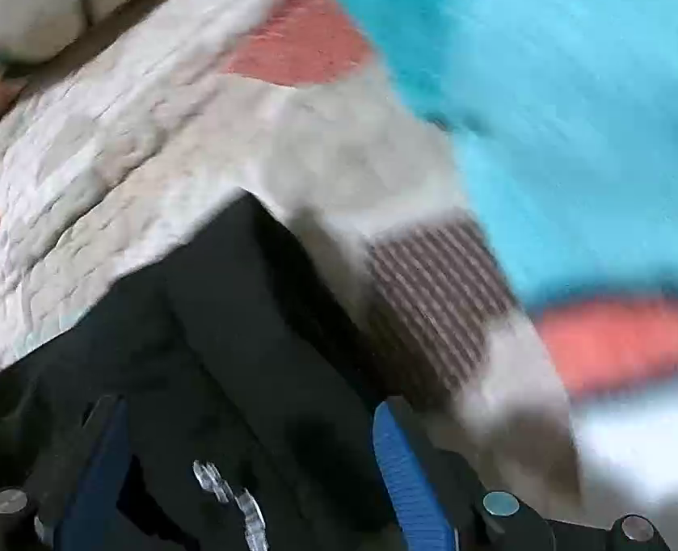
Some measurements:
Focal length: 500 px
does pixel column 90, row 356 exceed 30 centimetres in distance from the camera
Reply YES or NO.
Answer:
NO
